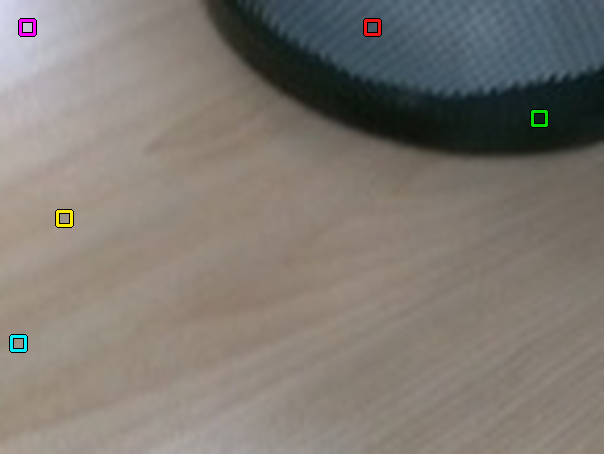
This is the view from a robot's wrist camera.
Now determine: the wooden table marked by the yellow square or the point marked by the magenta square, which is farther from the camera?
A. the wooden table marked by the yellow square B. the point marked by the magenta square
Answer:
B
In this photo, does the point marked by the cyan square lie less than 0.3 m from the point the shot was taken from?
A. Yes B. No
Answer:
A
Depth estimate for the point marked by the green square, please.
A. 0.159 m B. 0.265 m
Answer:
B
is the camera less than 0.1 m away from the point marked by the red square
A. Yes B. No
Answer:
B
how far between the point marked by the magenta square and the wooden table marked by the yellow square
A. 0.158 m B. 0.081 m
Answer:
B
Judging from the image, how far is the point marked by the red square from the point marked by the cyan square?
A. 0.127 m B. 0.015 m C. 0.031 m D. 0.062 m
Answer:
A
